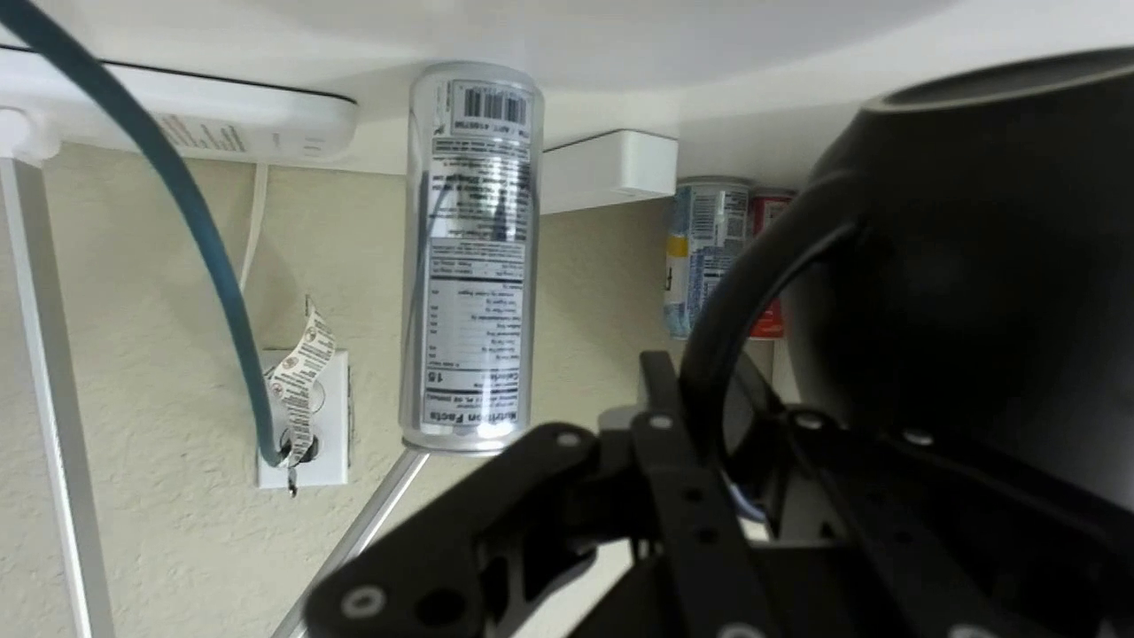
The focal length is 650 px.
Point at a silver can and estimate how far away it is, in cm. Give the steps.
Location: (474, 100)
Opposite edges: (462, 453), (478, 63)
Size in the image = √((478 − 462)² + (453 − 63)²) = 390 px
True size ≈ 15.2 cm
Depth = focal length × true size / size in the image = 650 × 15.2 / 390 = 25.3 cm
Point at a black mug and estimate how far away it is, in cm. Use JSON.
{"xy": [946, 249], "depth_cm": 12.1}
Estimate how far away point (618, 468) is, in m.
0.122
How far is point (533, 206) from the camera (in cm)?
27.0
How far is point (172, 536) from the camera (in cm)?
51.6
